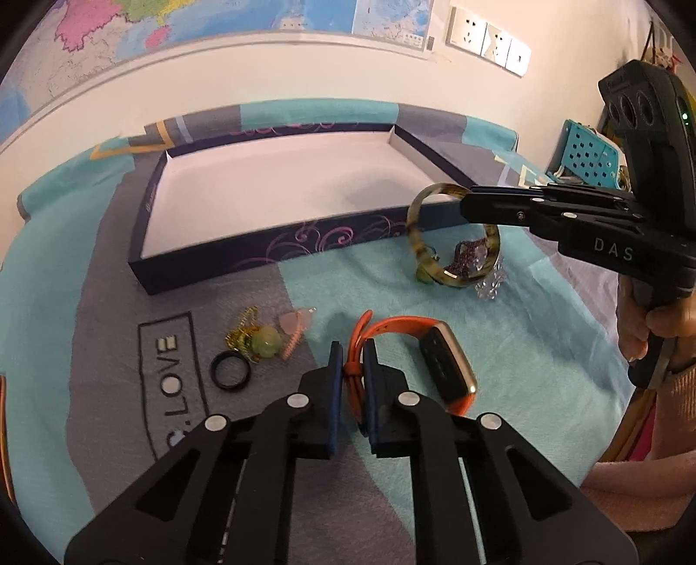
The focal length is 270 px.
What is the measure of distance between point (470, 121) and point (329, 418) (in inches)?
22.78

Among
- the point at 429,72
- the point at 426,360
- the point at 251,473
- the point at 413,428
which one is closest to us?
the point at 251,473

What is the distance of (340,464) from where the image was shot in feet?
0.335

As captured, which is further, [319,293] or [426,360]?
[319,293]

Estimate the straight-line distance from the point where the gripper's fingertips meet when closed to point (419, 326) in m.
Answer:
0.041

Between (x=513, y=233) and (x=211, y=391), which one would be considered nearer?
(x=211, y=391)

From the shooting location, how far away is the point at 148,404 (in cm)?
9.9

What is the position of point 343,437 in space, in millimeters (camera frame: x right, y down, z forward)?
(-3, 75, 111)

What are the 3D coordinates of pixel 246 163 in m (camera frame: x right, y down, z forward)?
(-0.111, -0.126, 0.253)

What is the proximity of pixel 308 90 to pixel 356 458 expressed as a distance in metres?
0.429

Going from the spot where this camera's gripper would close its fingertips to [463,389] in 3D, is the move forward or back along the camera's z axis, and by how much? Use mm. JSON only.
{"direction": "back", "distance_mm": 20}

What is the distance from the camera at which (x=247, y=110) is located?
29.3 centimetres

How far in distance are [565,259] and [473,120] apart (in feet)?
1.235

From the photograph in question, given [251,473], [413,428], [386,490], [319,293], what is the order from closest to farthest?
1. [251,473]
2. [413,428]
3. [386,490]
4. [319,293]

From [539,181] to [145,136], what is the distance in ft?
2.088

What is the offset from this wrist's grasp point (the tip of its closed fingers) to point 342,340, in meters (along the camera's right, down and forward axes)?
(-0.004, -0.001, 0.015)

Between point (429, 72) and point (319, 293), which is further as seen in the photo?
point (429, 72)

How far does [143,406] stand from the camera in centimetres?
9.8

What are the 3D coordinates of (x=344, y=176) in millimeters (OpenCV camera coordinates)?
(-6, -104, 256)

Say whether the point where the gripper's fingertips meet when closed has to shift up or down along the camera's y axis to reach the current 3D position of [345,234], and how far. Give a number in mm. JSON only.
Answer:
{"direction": "up", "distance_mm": 66}

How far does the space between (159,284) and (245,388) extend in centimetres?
8.9

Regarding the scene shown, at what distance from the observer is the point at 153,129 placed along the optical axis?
24.4cm

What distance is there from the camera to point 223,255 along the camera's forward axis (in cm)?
14.9

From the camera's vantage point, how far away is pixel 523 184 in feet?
1.118

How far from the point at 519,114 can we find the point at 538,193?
1.928 feet

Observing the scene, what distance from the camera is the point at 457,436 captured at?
0.066 meters

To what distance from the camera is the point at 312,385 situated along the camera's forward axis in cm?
9.1
